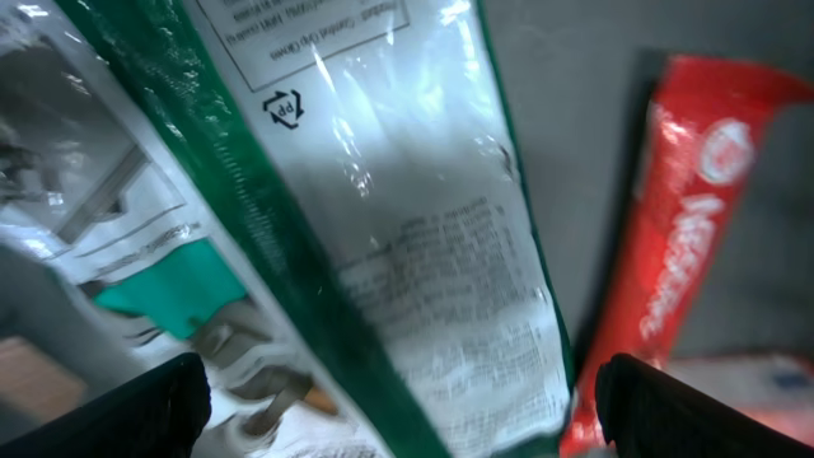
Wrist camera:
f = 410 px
**Is the separation between the shiny red wrapper near (698, 202) and the tool tip below 21 cm?
1) Yes
2) No**
1)

